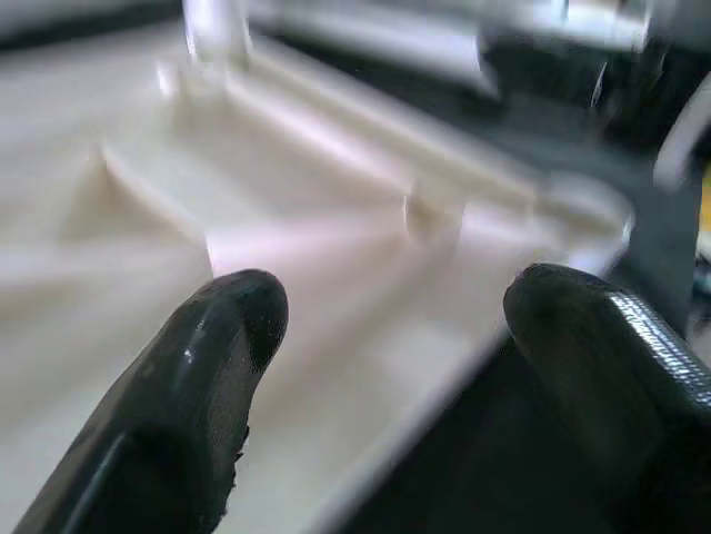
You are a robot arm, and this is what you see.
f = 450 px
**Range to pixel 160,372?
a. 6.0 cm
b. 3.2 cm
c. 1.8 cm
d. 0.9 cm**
a.

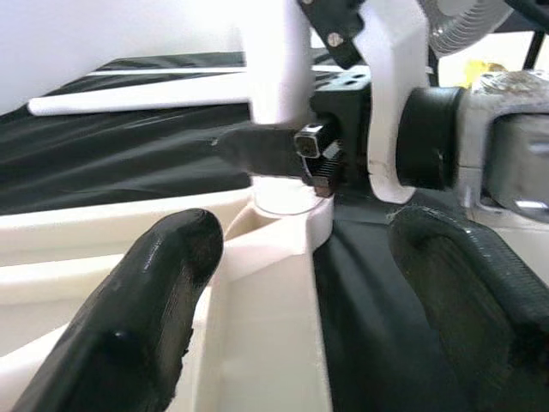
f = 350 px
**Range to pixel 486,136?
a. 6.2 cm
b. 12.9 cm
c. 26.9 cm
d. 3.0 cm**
b.

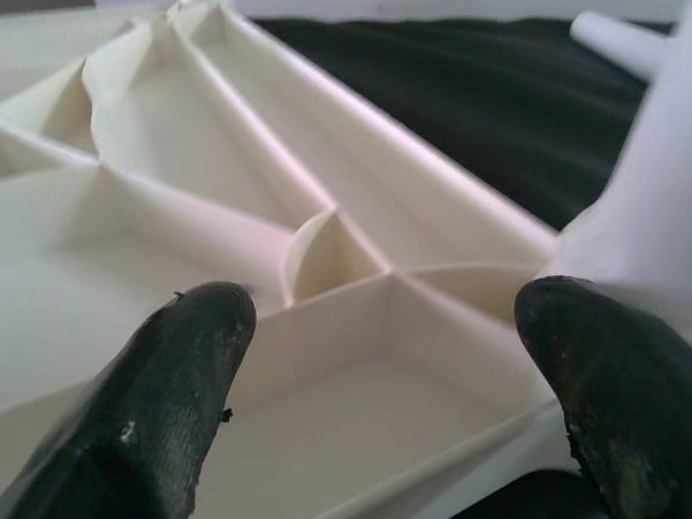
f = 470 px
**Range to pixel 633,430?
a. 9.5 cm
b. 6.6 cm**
b.

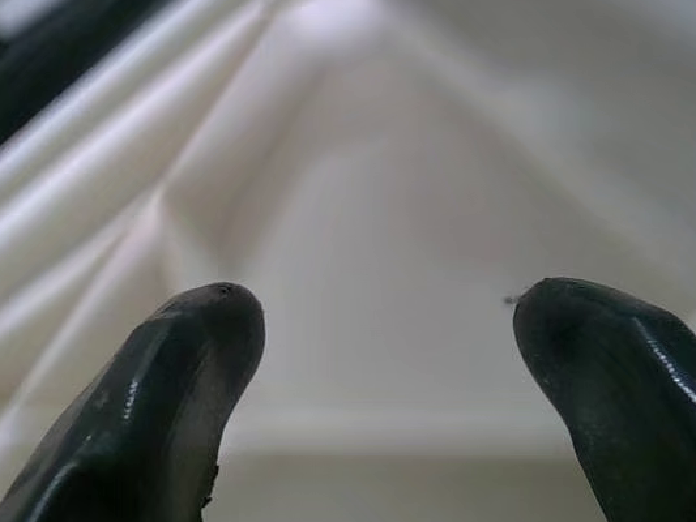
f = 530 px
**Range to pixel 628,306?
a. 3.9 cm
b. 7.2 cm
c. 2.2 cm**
b.

